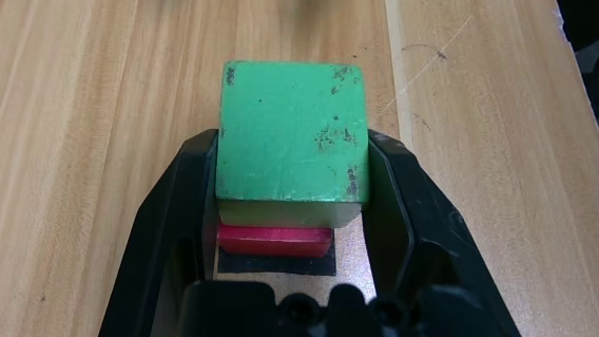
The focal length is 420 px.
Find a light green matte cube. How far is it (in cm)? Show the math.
Pixel: (293, 162)
Edges: (219, 143), (368, 146)
Apparent size = sqrt((368 - 219)**2 + (146 - 143)**2) = 149 px
True size ~ 3.9 cm
Depth = focal length * true size / apparent size = 420 * 3.9 / 149 = 11.0 cm
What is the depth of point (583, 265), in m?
0.164
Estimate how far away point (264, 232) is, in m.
0.135
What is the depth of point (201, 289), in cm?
6.3
